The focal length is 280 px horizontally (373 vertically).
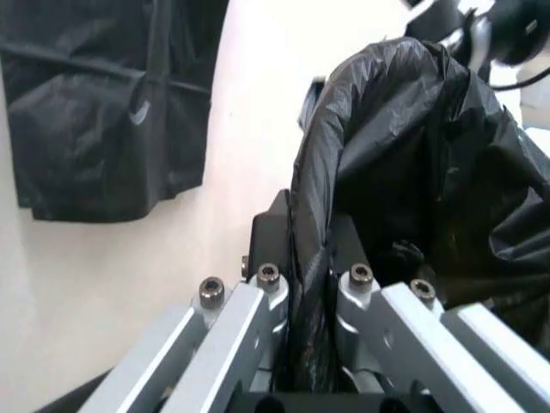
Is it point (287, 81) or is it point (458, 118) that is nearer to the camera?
point (458, 118)

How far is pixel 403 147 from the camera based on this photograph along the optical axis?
0.162m

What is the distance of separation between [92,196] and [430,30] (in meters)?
0.371

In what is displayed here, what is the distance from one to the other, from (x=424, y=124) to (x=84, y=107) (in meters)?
0.330

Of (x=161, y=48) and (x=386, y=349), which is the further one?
(x=161, y=48)

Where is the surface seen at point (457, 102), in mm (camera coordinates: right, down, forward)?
(109, -47, 164)

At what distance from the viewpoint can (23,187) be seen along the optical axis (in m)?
0.297

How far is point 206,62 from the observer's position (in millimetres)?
450

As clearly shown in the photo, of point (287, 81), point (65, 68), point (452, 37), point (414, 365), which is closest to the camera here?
point (414, 365)

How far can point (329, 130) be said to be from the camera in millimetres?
119

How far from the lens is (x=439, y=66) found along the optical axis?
0.156 metres

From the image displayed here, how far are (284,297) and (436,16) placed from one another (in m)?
0.243

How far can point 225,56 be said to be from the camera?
507 millimetres

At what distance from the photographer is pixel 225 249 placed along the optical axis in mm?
679

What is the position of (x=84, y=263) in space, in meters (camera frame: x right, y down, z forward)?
(-0.304, 0.066, 0.441)

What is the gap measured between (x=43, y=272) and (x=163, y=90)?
267 millimetres

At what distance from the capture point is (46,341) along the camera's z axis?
43.7 centimetres

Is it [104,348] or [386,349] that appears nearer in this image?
[386,349]

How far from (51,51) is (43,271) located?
24.7 centimetres

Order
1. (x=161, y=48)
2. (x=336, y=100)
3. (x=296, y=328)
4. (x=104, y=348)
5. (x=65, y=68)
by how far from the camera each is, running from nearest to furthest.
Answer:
(x=296, y=328), (x=336, y=100), (x=65, y=68), (x=161, y=48), (x=104, y=348)

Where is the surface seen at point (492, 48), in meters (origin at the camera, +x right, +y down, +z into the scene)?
(0.189, -0.104, 0.238)

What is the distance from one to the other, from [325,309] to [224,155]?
510 mm

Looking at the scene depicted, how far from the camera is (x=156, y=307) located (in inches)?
22.82
